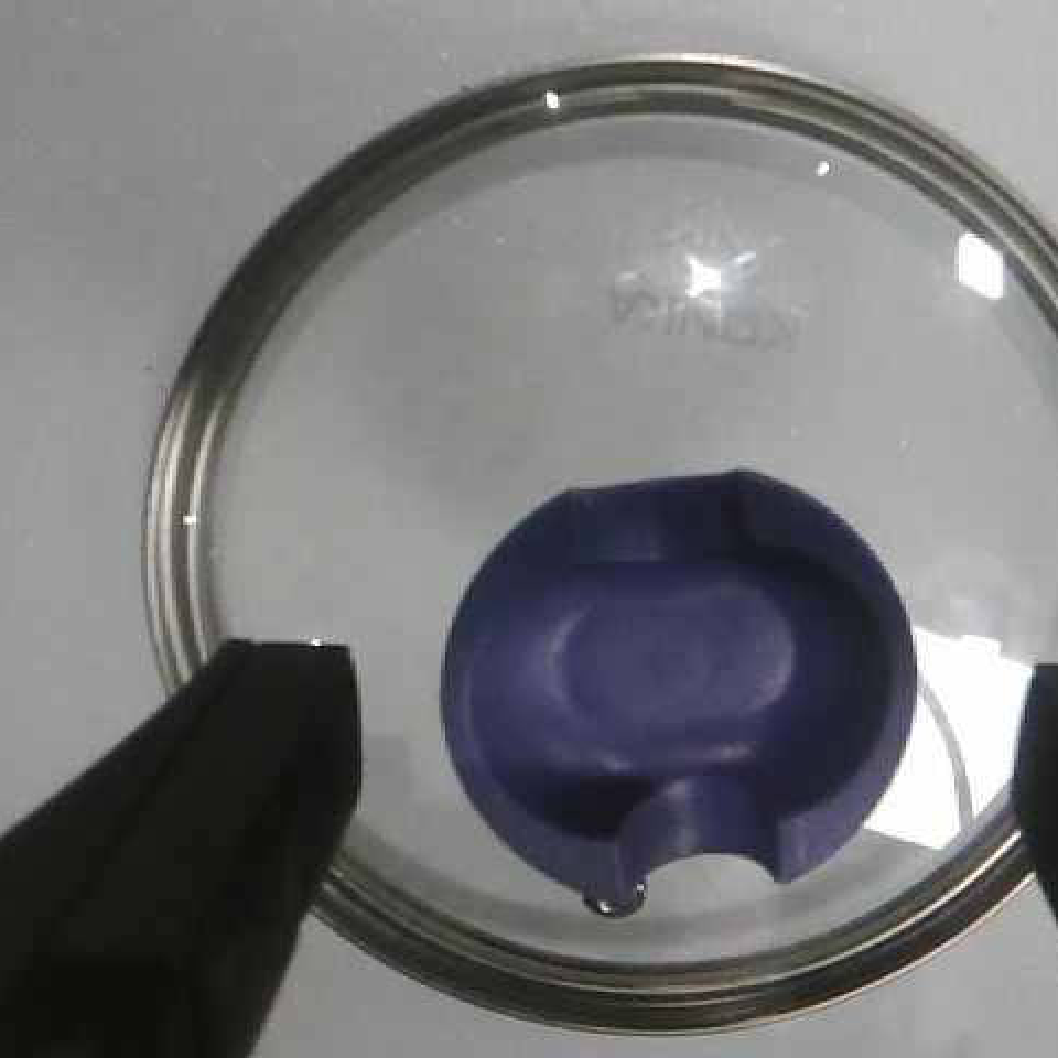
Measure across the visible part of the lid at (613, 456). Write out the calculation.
Actual span ≈ 17.2 cm
Opposite edges: (396, 128), (937, 947)
Apparent span = sqrt((937 - 396)^2 + (947 - 128)^2) = 982 px
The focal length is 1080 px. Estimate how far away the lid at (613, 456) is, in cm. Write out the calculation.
Distance from the camera = focal length * actual span / apparent span = 1080 * 17.2 / 982 = 18.9 cm
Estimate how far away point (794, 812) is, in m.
0.14
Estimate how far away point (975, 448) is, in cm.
19.0
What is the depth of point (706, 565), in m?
0.14
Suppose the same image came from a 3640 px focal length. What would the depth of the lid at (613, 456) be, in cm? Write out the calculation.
Distance from the camera = focal length * actual span / apparent span = 3640 * 17.2 / 982 = 63.8 cm
